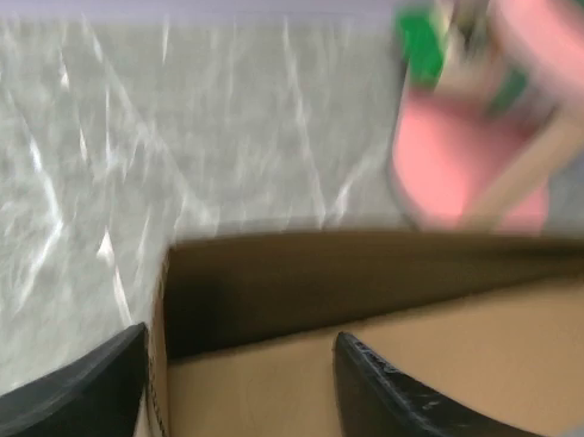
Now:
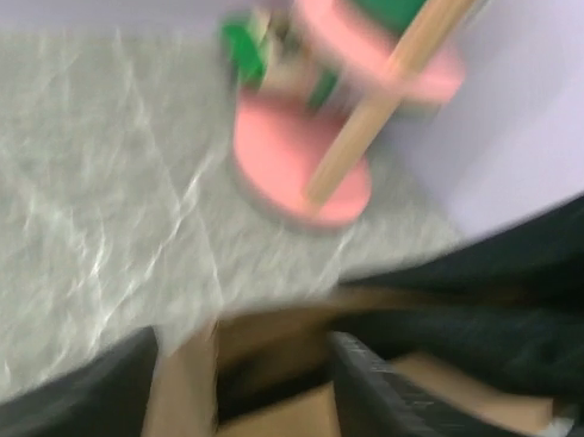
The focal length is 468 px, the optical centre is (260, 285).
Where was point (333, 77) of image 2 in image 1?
[521, 80]
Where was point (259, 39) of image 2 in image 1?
[441, 35]
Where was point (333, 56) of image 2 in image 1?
[533, 62]
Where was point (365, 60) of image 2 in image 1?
[576, 67]
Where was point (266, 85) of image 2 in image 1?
[442, 85]
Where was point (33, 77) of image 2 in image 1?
[202, 72]
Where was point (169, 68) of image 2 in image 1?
[335, 62]
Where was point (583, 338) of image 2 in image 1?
moved
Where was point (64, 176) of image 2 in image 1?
[218, 174]
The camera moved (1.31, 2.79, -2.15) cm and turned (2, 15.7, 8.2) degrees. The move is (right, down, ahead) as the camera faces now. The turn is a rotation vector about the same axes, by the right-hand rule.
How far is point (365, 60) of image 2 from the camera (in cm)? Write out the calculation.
Same point in image 1: (576, 67)
Lens distortion: small
With the camera's turn undone = (576, 67) rotated by (-2, -15.7, -8.2) degrees = (385, 82)
Shift in y = 82 − 60 = 22 px
Pixels from centre = 82 − 285 = -203 px
Depth = (focal length × move down − pixels from centre × move ahead) / shift = (468 × 2.79 − (-203) × (-2.15)) / 22 = (1305.72 − 436.45) / 22 = 869.27 / 22 = 39.5 cm
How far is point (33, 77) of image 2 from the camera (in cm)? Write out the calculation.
Same point in image 1: (202, 72)
Lens distortion: small
With the camera's turn undone = (202, 72) rotated by (-2, -15.7, -8.2) degrees = (34, 95)
Shift in y = 95 − 77 = 18 px
Pixels from centre = 95 − 285 = -190 px
Depth = (focal length × move down − pixels from centre × move ahead) / shift = (468 × 2.79 − (-190) × (-2.15)) / 18 = (1305.72 − 408.5) / 18 = 897.22 / 18 = 49.8 cm
